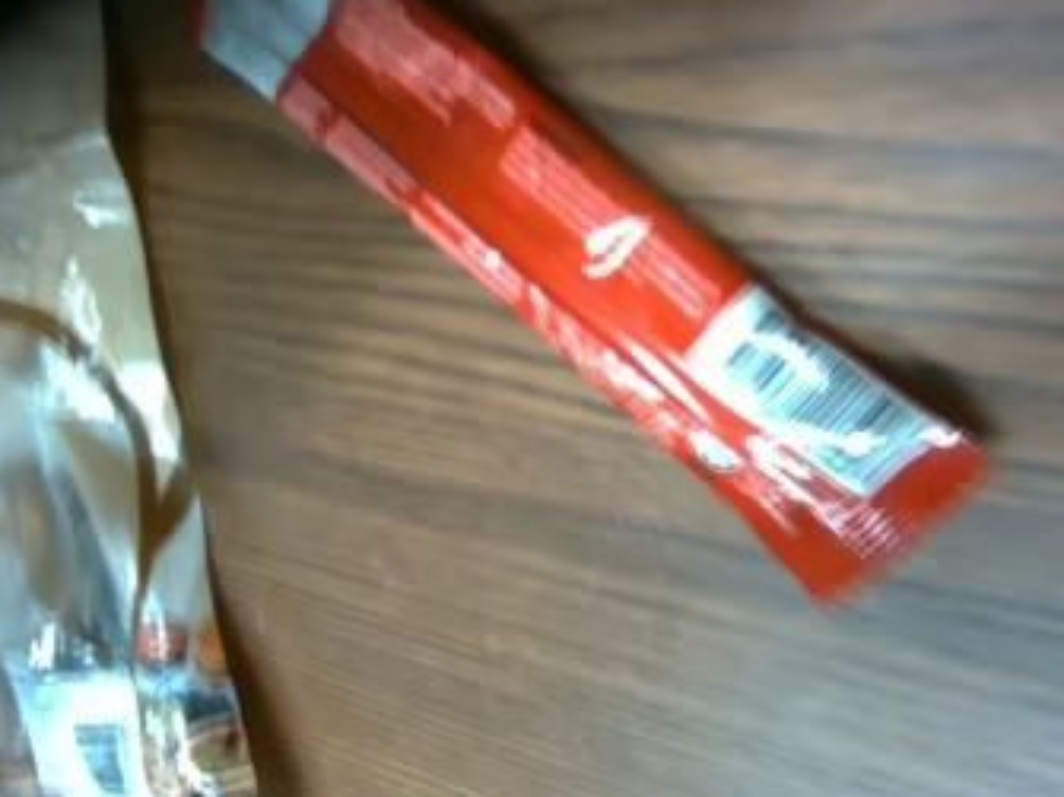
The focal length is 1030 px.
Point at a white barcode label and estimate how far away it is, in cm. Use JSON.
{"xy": [773, 369], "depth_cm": 15.2}
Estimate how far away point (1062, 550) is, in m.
0.145
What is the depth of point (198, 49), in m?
0.195
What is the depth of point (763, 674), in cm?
17.6
